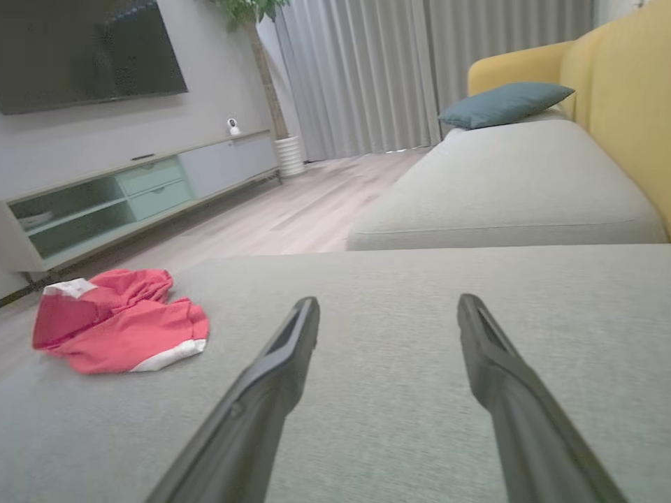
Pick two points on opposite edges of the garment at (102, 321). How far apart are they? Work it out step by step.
True span ≈ 18.1 cm
Edge pixels: (35, 324), (206, 317)
Apparent span = √((206 − 35)² + (324 − 317)²) = 171 px
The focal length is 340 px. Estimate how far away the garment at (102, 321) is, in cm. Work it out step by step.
Distance from the camera = focal length × true span ÷ apparent span = 340 × 18.1 ÷ 171 = 36.0 cm
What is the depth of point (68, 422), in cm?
28.1
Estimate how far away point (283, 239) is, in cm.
178.3
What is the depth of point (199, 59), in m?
2.72
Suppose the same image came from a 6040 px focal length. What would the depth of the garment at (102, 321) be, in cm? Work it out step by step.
Distance from the camera = focal length × true span ÷ apparent span = 6040 × 18.1 ÷ 171 = 639.3 cm
